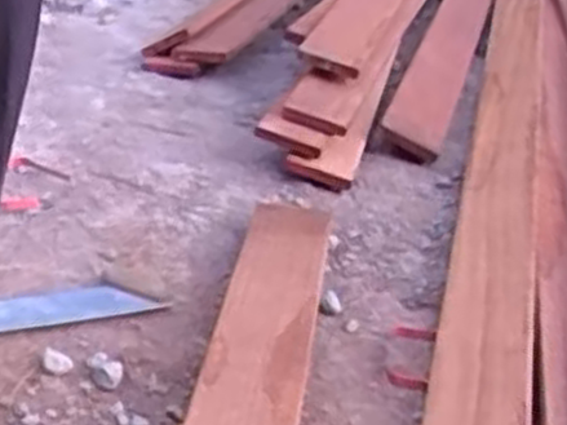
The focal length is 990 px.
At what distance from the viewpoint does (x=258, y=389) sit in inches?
23.60

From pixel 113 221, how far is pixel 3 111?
0.42m

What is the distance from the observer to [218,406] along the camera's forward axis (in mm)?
574

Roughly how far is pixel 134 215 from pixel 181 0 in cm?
60.1

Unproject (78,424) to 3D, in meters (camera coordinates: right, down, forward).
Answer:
(-0.129, 0.133, 0.610)

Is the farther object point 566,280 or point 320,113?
point 320,113

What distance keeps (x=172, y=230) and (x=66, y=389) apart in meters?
0.21

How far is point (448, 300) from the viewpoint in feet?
2.45

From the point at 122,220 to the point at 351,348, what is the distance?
234mm

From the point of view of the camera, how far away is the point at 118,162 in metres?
0.92

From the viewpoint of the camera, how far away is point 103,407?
624mm

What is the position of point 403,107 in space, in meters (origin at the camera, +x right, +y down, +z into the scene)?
(0.121, -0.106, 1.015)

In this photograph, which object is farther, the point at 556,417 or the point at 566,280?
the point at 566,280

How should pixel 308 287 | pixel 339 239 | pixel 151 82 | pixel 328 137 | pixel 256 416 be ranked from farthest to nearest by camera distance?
pixel 151 82 → pixel 328 137 → pixel 339 239 → pixel 308 287 → pixel 256 416

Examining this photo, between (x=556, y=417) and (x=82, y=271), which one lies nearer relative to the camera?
(x=556, y=417)

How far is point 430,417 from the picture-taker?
0.62 meters

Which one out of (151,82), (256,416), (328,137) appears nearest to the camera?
(256,416)

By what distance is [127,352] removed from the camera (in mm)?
682

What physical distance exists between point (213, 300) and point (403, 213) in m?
0.24

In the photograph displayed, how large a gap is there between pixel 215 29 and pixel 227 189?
0.36m

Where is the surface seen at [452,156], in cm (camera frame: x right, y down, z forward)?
(17.3, -5.7, 103.1)

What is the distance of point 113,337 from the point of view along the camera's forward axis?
2.258 ft

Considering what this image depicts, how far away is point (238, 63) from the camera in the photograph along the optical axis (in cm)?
122.1
